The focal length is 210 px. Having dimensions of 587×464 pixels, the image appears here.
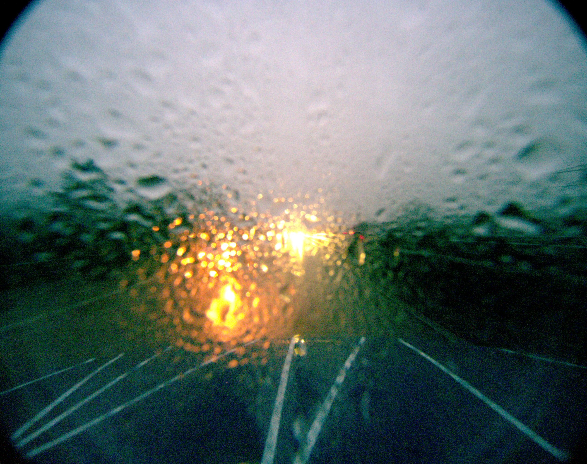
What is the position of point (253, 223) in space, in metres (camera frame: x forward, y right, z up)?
(64.30, -12.70, 3.39)

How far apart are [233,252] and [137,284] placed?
11.6 ft

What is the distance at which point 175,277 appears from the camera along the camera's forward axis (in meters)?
8.21

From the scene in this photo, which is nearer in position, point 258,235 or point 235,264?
point 235,264

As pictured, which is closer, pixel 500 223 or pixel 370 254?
pixel 370 254

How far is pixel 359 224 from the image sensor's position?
7085cm

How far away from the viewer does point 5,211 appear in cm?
1669

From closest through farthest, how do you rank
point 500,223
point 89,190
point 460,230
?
point 500,223 → point 460,230 → point 89,190

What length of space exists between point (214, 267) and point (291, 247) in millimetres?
8409

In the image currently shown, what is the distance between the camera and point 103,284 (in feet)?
24.1

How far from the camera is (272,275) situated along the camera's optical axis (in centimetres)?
779

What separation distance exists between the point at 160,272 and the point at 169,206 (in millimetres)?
23519

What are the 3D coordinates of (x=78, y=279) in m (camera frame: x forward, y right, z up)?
(8.36, -8.77, -1.84)

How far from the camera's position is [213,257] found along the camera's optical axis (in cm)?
877

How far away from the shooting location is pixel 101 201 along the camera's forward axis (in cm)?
4007

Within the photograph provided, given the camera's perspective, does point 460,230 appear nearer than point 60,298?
No

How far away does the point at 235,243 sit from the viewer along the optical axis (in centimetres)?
905

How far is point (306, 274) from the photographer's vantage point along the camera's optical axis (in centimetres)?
126

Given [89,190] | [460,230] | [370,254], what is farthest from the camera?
[89,190]

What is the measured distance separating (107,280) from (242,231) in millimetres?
48436

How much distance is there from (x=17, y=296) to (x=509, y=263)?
12196 mm

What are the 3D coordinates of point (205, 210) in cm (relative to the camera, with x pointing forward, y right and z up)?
(3905, -1681, 444)

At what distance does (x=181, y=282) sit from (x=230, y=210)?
34.0 meters
